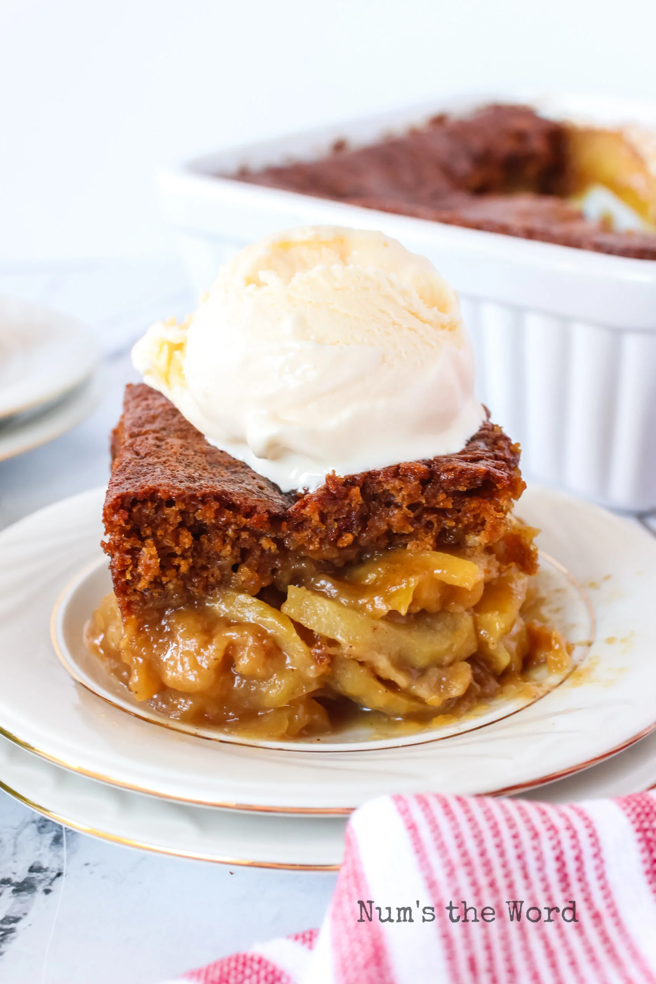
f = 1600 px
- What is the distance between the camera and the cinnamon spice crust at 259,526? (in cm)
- 30.1cm
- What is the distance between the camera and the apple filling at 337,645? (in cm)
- 30.5cm
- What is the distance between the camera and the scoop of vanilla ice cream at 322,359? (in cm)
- 31.1cm
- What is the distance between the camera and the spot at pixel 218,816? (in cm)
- 27.2cm
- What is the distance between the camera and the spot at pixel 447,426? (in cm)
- 32.0cm
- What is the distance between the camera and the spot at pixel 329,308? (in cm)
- 31.7cm
